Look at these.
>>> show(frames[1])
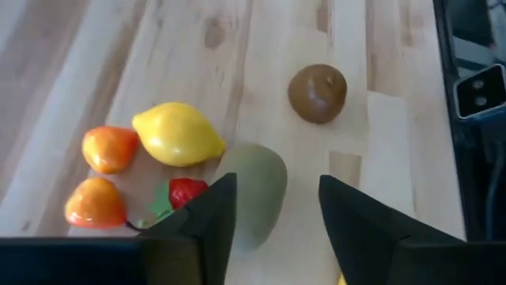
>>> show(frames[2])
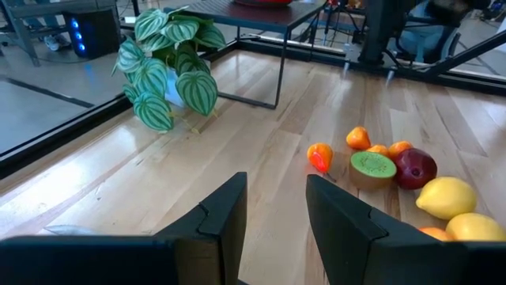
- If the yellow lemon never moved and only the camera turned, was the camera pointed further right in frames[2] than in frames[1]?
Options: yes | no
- no
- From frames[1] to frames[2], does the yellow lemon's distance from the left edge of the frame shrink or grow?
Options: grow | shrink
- grow
